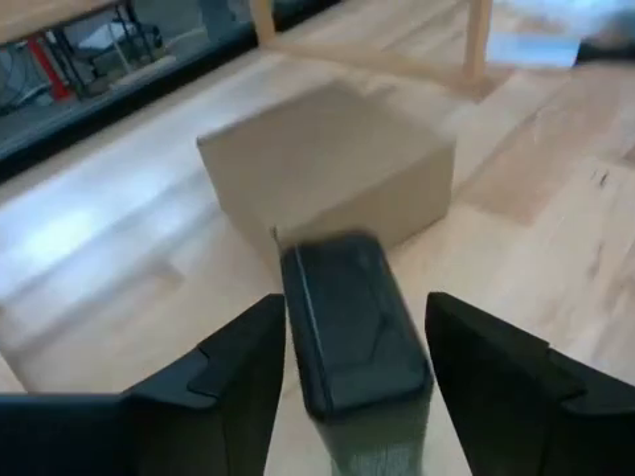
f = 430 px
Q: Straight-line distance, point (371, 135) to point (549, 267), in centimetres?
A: about 11.7 cm
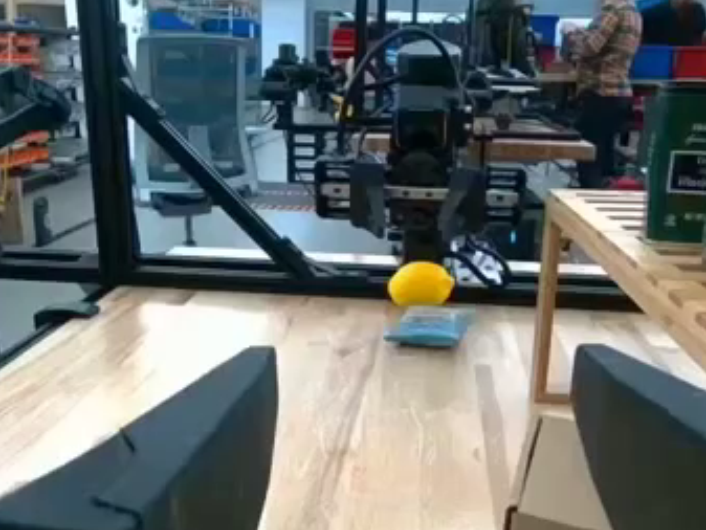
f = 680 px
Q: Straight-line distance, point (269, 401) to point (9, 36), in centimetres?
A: about 437.9 cm
